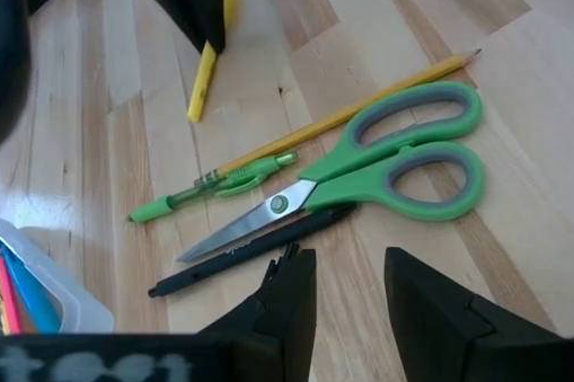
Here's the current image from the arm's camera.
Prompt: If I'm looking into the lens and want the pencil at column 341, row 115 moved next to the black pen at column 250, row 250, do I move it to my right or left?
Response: Right.

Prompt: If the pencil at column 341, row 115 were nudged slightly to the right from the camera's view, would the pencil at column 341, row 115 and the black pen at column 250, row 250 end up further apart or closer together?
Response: Further apart.

